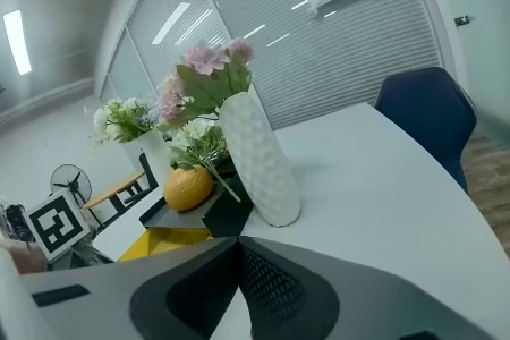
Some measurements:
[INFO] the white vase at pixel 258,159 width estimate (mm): 66
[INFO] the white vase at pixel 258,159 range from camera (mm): 218
